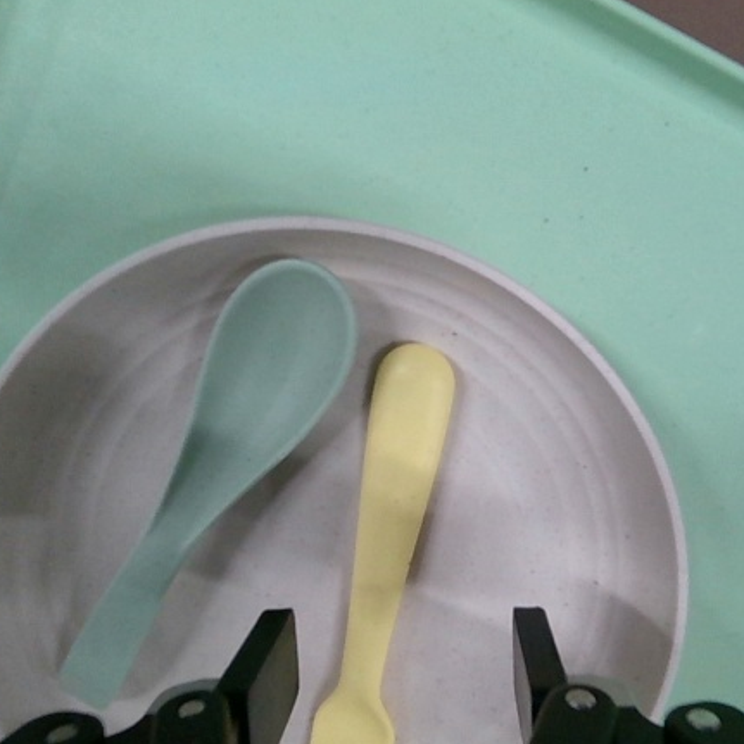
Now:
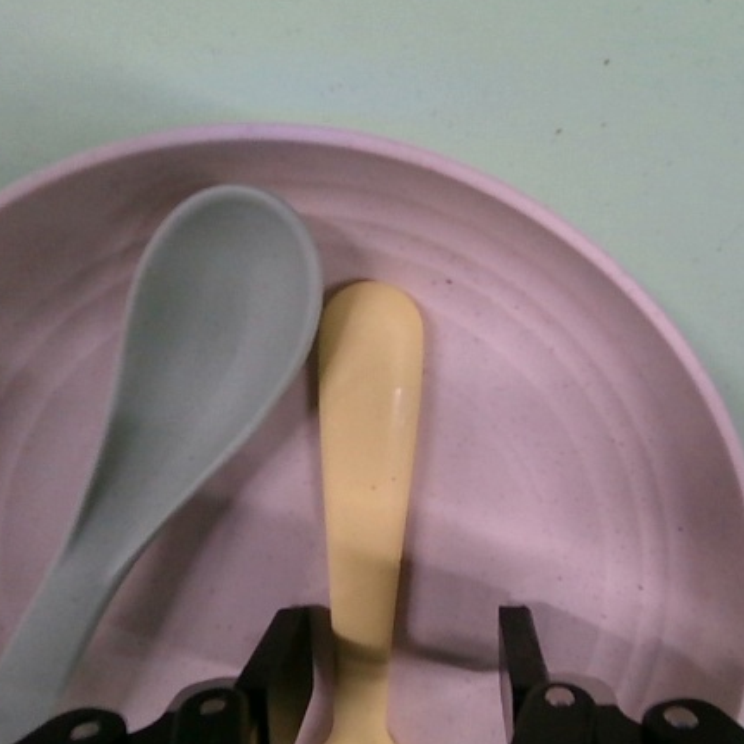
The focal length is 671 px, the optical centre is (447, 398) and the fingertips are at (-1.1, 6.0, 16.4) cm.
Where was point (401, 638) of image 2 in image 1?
[404, 612]
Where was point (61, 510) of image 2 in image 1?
[143, 494]
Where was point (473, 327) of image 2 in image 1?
[472, 369]
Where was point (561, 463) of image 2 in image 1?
[537, 480]
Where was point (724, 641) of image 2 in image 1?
[656, 625]
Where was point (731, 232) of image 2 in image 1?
[679, 303]
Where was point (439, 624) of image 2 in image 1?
[435, 602]
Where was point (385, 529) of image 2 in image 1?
[403, 531]
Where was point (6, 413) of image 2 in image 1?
[106, 417]
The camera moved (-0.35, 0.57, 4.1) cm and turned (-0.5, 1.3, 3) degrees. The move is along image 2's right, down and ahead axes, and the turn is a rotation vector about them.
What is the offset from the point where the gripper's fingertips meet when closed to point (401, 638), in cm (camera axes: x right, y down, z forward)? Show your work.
Match in image 1: (404, 612)
Lens distortion: small
Without the rotation = (404, 612) rotated by (0.5, -1.3, -3) degrees = (400, 608)
Parallax in y = 608 - 638 = -30 px
Pixels from centre = 608 - 398 = 210 px
Depth = (focal length * move down - pixels from centre * move ahead) / parallax = (671 * 0.57 - 210 * 4.1) / (-30) = (382.47 - 861) / (-30) = -478.53 / (-30) = 16.0 cm
Right of the camera = (x - centre x) * depth / focal length = (401 - 447) * 16.0 / 671 = -1.1 cm
Down from the camera = (y - centre y) * depth / focal length = (638 - 398) * 16.0 / 671 = 5.7 cm
Offset = (right, down, depth) - fingertips = (-1.1, 5.7, 16.0) - (-1.1, 6.0, 16.4) = (0.0, -0.3, -0.4) cm
Between the fingers? yes
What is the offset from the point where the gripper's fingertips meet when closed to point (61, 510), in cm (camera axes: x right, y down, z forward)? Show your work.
Match in image 1: (143, 494)
Lens distortion: small
Without the rotation = (143, 494) rotated by (0.5, -1.3, -3) degrees = (130, 505)
Parallax in x = 130 - 61 = 69 px
Pixels from centre = 130 - 447 = -317 px
Depth = (focal length * move right - pixels from centre * move ahead) / parallax = (671 * (-0.35) - (-317) * 4.1) / 69 = (-234.85 - (-1299.7)) / 69 = 1064.85 / 69 = 15.4 cm
Right of the camera = (x - centre x) * depth / focal length = (61 - 447) * 15.4 / 671 = -8.9 cm
Down from the camera = (y - centre y) * depth / focal length = (510 - 398) * 15.4 / 671 = 2.6 cm
Offset = (right, down, depth) - fingertips = (-8.9, 2.6, 15.4) - (-1.1, 6.0, 16.4) = (-7.8, -3.4, -1.0) cm
Between the fingers? no
